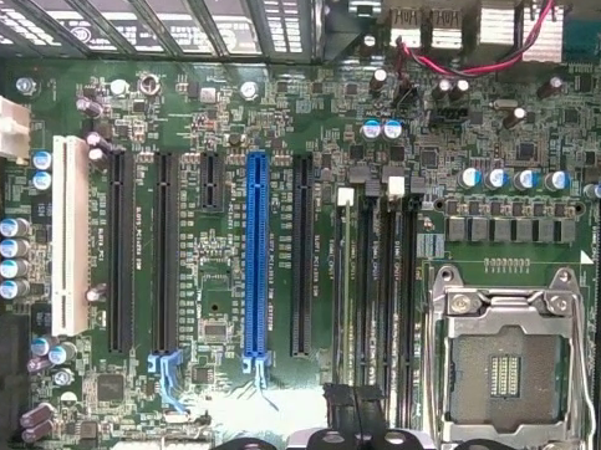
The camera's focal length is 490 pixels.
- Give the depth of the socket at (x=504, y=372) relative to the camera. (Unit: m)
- 0.220 m
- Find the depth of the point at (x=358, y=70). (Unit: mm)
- 228 mm
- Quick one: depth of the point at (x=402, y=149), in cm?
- 22.6 cm
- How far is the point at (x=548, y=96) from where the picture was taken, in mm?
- 222 mm
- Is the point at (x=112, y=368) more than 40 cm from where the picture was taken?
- no
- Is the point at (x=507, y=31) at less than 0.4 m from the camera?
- yes
